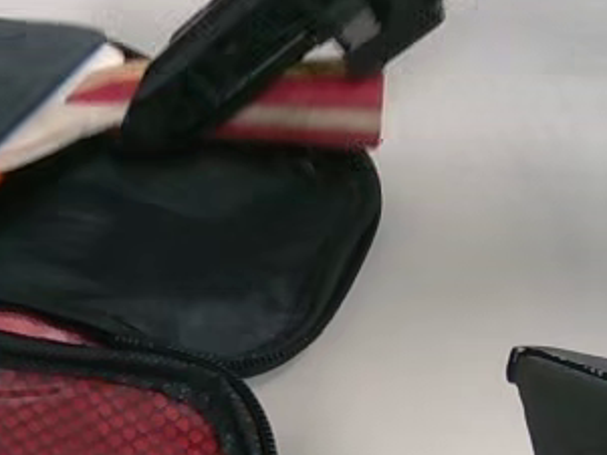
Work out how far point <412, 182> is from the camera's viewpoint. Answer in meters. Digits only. 0.275
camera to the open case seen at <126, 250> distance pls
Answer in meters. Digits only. 0.237
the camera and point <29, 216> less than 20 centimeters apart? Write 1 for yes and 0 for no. 0
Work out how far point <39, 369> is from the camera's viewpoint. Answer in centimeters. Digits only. 19.1
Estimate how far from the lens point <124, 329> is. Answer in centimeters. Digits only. 20.8
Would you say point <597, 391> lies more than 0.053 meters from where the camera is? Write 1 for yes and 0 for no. 1
